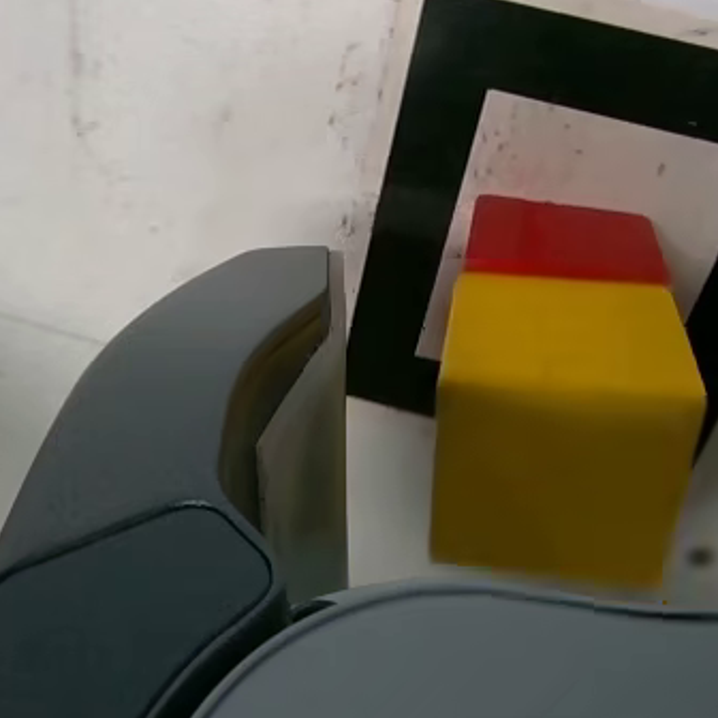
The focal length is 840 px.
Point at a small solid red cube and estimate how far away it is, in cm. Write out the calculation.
Position in the image: (522, 238)
Edges: (471, 232), (658, 248)
Span in pixels = sqrt((658 - 471)**2 + (248 - 232)**2) = 188 px
Actual span ~ 3.9 cm
Distance from the camera = focal length * actual span / span in pixels = 840 * 3.9 / 188 = 17.4 cm
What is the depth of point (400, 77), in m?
0.187
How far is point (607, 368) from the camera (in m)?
0.131
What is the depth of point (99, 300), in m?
0.232
